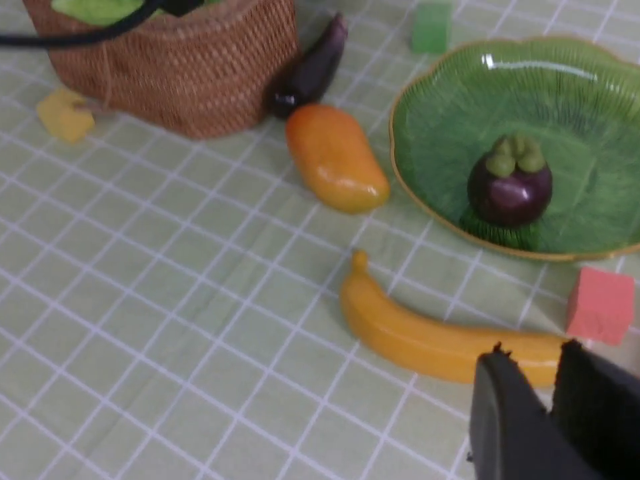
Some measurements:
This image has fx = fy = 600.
Which of point <336, 159> and the banana at <425, 337> is the camera farther from?
1) point <336, 159>
2) the banana at <425, 337>
Answer: 1
Distance of point <359, 407> from the lens?
1) 0.43 m
2) 0.85 m
Answer: 1
Depth of point <434, 75> from the viewer?
1) 0.58 m
2) 1.09 m
3) 0.31 m
Answer: 1
